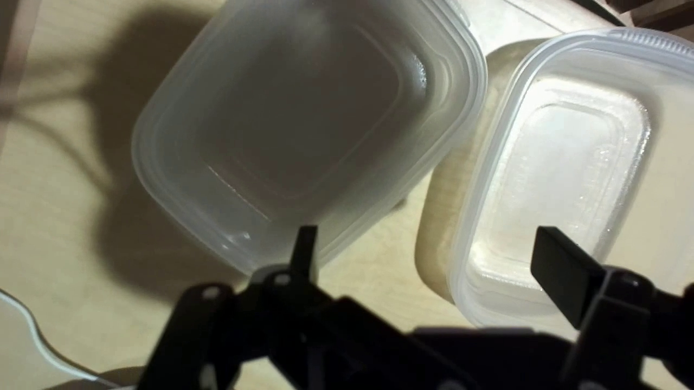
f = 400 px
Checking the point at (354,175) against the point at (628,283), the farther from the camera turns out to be the point at (354,175).
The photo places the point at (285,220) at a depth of 12.9 inches.
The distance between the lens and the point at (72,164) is 12.7 inches.
